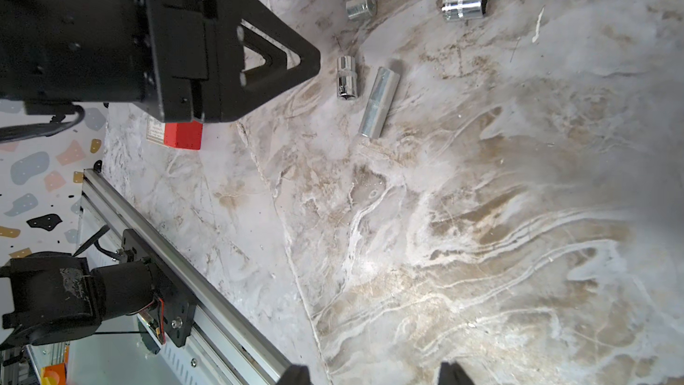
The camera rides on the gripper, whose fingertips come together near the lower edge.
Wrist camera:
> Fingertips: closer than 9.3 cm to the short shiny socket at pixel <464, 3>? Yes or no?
No.
